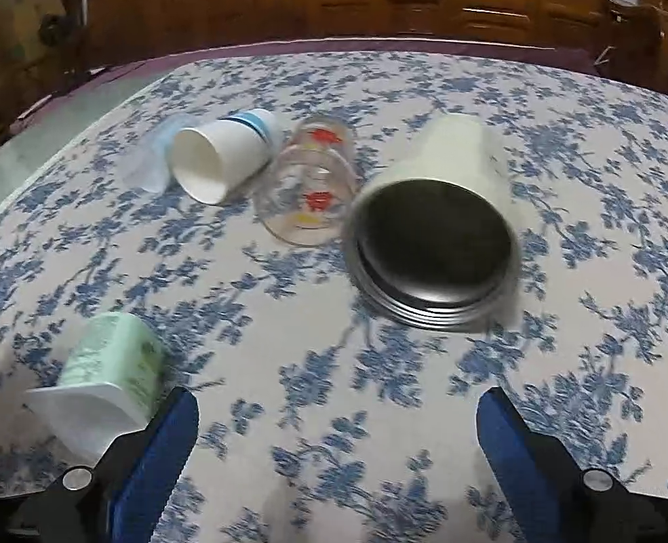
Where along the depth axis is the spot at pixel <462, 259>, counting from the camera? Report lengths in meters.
About 0.230 meters.
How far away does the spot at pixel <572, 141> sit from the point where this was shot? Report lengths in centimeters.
About 36.5 centimeters.
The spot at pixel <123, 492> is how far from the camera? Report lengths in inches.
About 2.7 inches.
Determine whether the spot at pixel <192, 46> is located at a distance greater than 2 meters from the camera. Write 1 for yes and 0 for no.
0
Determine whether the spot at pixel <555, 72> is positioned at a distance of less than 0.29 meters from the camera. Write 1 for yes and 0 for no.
0
